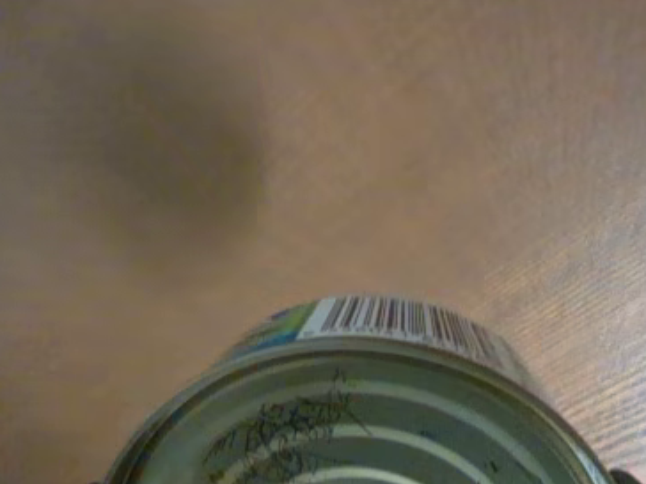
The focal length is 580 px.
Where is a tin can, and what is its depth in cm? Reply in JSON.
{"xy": [357, 479], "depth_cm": 7.8}
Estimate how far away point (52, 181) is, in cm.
24.0
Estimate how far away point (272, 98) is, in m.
0.215
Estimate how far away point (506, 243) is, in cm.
21.1
